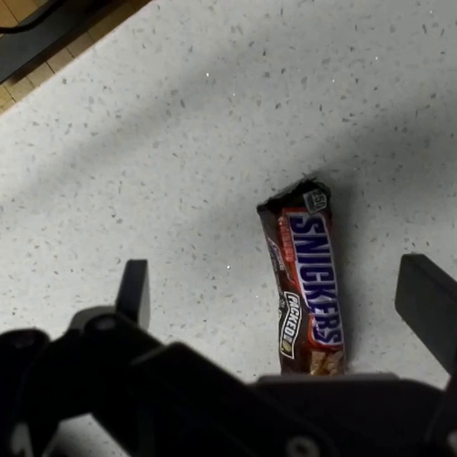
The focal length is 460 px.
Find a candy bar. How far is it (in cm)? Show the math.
Location: (309, 280)
Endpoints: (275, 281), (336, 275)
Size in pixels = √((336 - 275)² + (281 - 275)²) = 61 px
Physical size ≈ 3.2 cm
Distance = focal length × physical size / size in pixels = 460 × 3.2 / 61 = 24.1 cm
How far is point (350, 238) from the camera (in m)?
0.248
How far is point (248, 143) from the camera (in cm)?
23.4
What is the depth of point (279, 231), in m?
0.219
